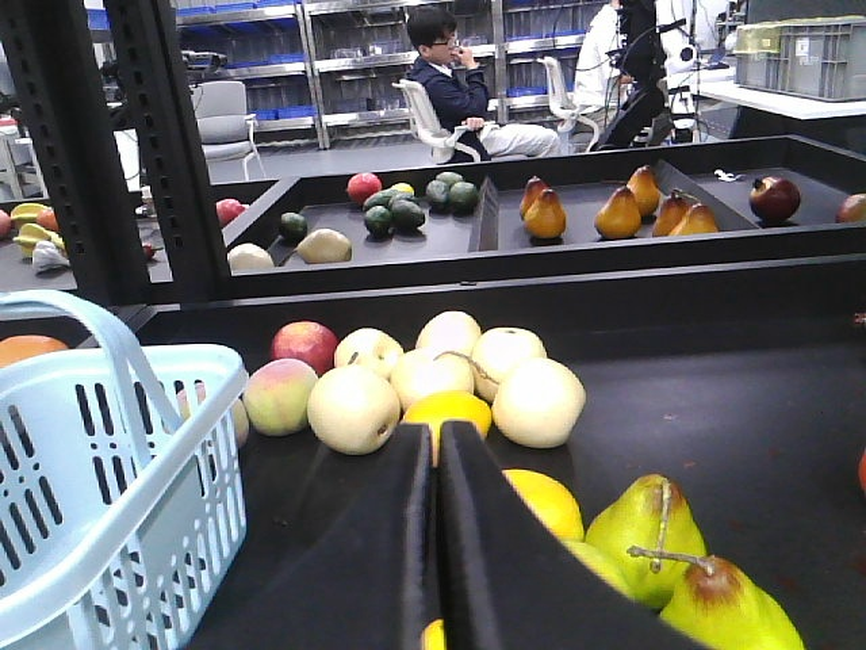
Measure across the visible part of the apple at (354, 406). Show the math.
Physical span ≈ 7.8 cm
Edge pixels: (328, 444), (378, 374)
Span in pixels = sqrt((378 - 328)^2 + (444 - 374)^2) = 86 px
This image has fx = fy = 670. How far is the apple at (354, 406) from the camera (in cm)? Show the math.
Depth = focal length * physical span / span in pixels = 670 * 7.8 / 86 = 60.8 cm
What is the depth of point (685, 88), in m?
2.16
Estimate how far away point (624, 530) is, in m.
0.41
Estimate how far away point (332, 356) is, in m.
0.75
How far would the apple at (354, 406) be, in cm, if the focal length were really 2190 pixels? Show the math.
Depth = focal length * physical span / span in pixels = 2190 * 7.8 / 86 = 198.6 cm
